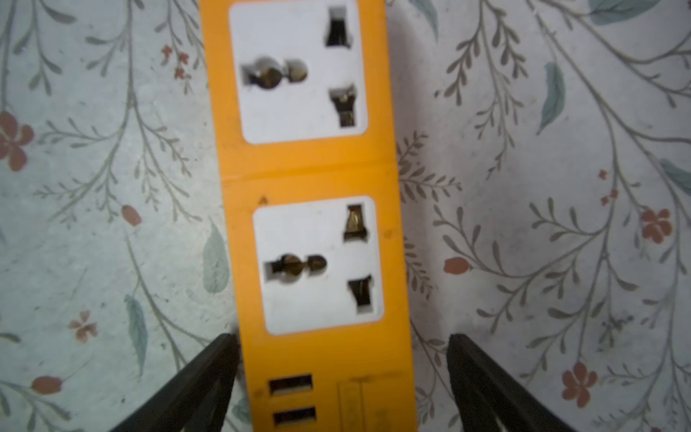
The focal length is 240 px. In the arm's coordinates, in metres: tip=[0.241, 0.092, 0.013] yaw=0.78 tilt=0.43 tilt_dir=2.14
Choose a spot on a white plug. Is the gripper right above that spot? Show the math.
White plug: pixel (284, 33)
Going straight down, the gripper lands at: (344, 349)
Gap right in the image ≈ -0.020 m
Gap up in the image ≈ 0.100 m
Image right, in the arm's axes = (cos(yaw), sin(yaw)) = (cos(0.78), sin(0.78)) = (0.711, 0.703)
Image up, in the arm's axes = (-sin(yaw), cos(yaw)) = (-0.703, 0.711)
Move = gap right · image right + gap up · image up = -0.020 · (0.711, 0.703) + 0.100 · (-0.703, 0.711) = (-0.085, 0.057) m
New position = tip + move = (0.241, 0.092) + (-0.085, 0.057) = (0.156, 0.149) m
Distance to move = √((-0.085)² + 0.057²) = 0.102 m
Lined up (within 0.02 m)? 0.102 ≥ 0.02, so no
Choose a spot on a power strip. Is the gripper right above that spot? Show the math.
Power strip: pixel (296, 56)
Going straight down, the gripper lands at: (344, 349)
Gap right in the image ≈ -0.016 m
Gap up in the image ≈ 0.093 m
Image right, in the arm's axes = (cos(yaw), sin(yaw)) = (cos(0.78), sin(0.78)) = (0.711, 0.703)
Image up, in the arm's axes = (-sin(yaw), cos(yaw)) = (-0.703, 0.711)
Move = gap right · image right + gap up · image up = -0.016 · (0.711, 0.703) + 0.093 · (-0.703, 0.711) = (-0.077, 0.055) m
New position = tip + move = (0.241, 0.092) + (-0.077, 0.055) = (0.164, 0.147) m
Distance to move = √((-0.077)² + 0.055²) = 0.095 m
Lined up (within 0.02 m)? 0.095 ≥ 0.02, so no
